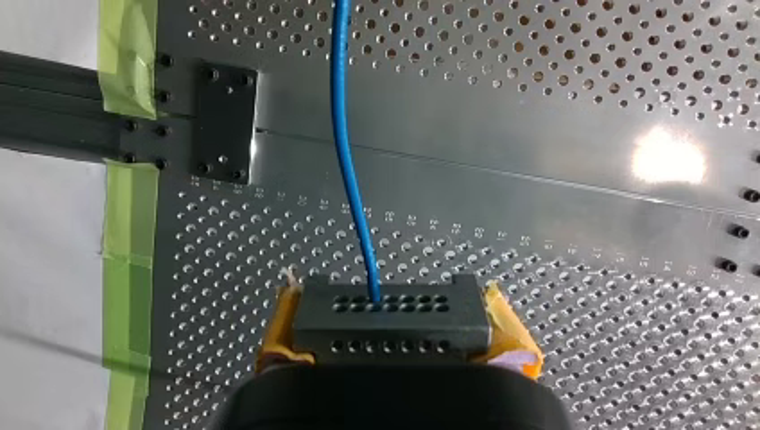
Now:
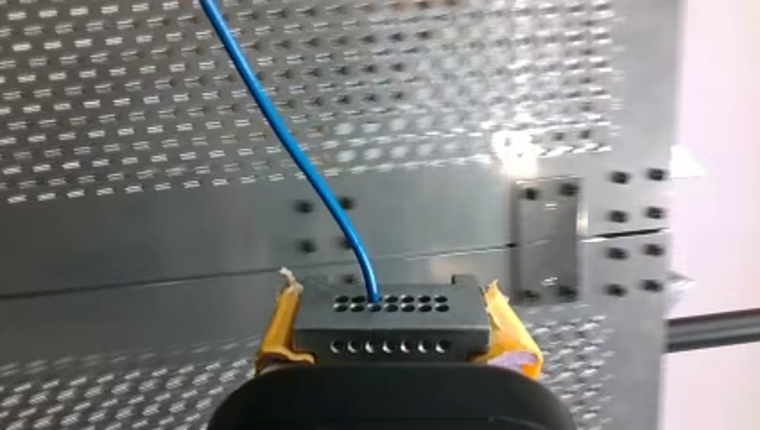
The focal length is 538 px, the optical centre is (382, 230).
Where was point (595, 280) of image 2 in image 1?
out of view
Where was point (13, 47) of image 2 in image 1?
out of view
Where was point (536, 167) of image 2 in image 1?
out of view
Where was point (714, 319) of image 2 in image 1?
out of view
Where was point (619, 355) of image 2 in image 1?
out of view
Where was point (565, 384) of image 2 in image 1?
out of view
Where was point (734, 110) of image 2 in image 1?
out of view
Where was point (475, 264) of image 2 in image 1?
out of view
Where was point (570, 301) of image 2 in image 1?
out of view
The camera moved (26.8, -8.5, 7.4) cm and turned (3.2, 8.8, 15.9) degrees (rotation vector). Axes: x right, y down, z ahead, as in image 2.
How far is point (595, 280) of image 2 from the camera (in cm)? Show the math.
Match in image 1: out of view, so can't triangulate
Depth ≈ 43.1 cm
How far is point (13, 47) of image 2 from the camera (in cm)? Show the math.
Match in image 1: out of view, so can't triangulate
Depth ≈ 36.1 cm
